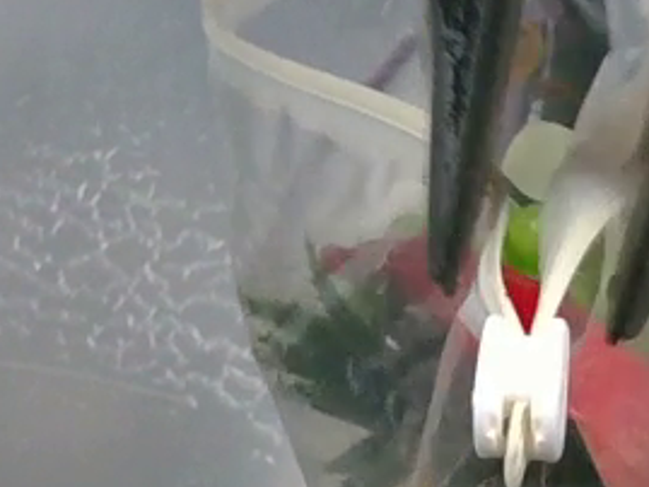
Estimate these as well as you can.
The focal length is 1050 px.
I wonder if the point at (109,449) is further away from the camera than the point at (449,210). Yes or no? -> yes
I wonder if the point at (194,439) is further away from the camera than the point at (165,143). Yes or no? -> no
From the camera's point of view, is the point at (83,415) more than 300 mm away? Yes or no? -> yes
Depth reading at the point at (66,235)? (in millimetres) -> 570 mm
